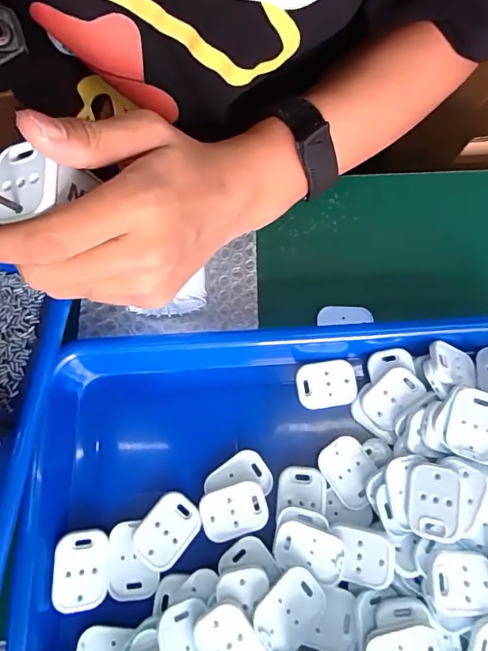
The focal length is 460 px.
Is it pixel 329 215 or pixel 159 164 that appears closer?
pixel 159 164

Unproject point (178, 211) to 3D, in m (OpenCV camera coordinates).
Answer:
(-0.030, -0.054, 0.215)

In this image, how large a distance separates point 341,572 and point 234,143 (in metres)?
0.249

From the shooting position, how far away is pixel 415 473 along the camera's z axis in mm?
277

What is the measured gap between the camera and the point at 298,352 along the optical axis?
0.327 metres

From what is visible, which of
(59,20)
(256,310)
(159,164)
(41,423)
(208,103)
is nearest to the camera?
(159,164)

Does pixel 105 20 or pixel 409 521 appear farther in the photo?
pixel 409 521

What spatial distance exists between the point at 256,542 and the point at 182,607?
51 mm

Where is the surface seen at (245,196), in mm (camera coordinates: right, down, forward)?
(1, -75, 261)

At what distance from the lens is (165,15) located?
22.8 centimetres

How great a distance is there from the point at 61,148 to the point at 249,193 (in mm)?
107

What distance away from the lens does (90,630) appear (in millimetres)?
281

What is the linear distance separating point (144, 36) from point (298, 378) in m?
0.226

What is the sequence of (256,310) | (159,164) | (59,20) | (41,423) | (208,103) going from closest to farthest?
(159,164)
(59,20)
(208,103)
(41,423)
(256,310)

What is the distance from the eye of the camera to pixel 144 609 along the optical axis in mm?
286

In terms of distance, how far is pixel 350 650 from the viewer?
0.859ft

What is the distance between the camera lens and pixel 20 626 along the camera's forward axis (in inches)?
10.51

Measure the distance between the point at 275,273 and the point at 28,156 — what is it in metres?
0.184

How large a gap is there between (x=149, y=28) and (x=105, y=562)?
0.303 metres

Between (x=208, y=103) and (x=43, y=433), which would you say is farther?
(x=43, y=433)

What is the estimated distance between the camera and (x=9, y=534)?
277 mm

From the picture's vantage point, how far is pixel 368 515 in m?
0.289

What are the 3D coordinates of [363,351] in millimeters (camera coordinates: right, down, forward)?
(83, 17, 317)
